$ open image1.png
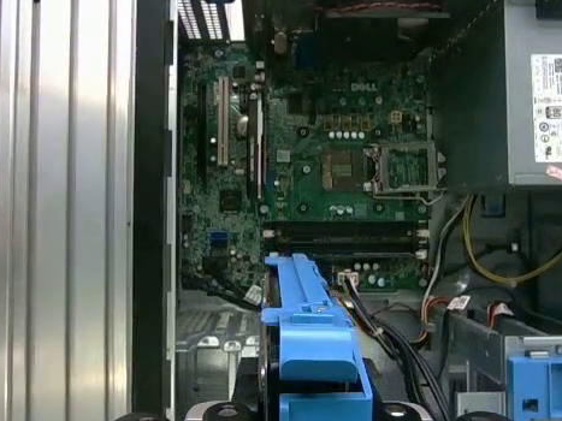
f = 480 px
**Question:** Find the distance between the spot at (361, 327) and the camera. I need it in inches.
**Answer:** In this image, the depth of the spot at (361, 327) is roughly 16.4 in.

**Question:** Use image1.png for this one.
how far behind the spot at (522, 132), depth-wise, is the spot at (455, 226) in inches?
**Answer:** With the spot at (522, 132) set to zero depth, the spot at (455, 226) sits at 5.2 in.

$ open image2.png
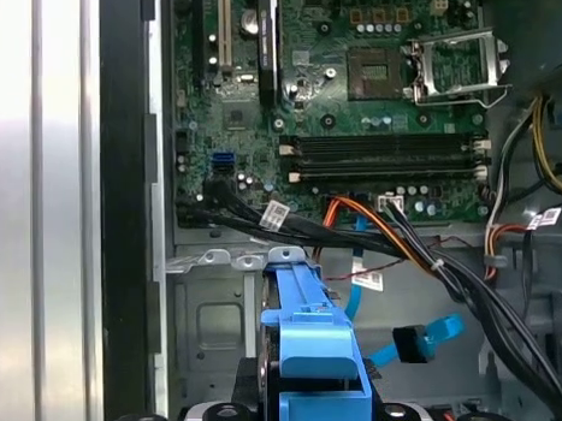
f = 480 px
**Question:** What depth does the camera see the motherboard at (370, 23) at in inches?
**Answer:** Along the camera's viewing axis, the motherboard at (370, 23) is 14.8 in out.

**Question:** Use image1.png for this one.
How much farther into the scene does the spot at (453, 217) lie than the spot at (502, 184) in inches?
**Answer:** From the camera, the spot at (453, 217) is more distant than the spot at (502, 184) by 5.0 in.

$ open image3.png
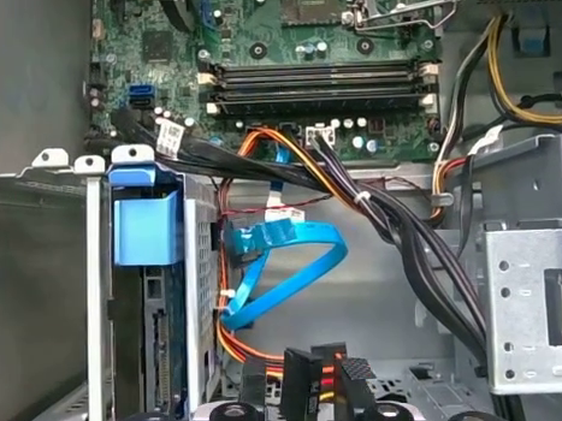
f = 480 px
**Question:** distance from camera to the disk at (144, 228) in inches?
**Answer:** The disk at (144, 228) lies at roughly 7.4 in from the camera.

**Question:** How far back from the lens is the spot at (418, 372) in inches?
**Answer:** From the lens, the spot at (418, 372) is about 13.0 in away.

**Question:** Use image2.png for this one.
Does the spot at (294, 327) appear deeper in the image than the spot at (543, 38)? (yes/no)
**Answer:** No.

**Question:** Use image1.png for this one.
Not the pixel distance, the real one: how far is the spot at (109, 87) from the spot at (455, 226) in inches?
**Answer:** The actual distance between the spot at (109, 87) and the spot at (455, 226) is close to 14.8 in.

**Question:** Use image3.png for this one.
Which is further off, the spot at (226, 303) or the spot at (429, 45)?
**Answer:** In terms of distance to the camera, between the spot at (226, 303) and the spot at (429, 45) the larger belongs to the spot at (429, 45).

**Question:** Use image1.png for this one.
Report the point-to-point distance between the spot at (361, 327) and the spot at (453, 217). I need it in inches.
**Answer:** The straight-line distance between the spot at (361, 327) and the spot at (453, 217) is 5.9 in.

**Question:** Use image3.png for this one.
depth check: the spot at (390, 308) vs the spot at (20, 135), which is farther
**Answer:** Checking the spot at (390, 308) against the spot at (20, 135), the farther from the camera turns out to be the spot at (390, 308).

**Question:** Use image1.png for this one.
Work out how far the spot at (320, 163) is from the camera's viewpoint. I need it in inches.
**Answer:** The depth of the spot at (320, 163) is 18.6 in.

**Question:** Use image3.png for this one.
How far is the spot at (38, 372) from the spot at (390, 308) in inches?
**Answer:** The estimated distance from the spot at (390, 308) to the spot at (38, 372) is 8.9 in.

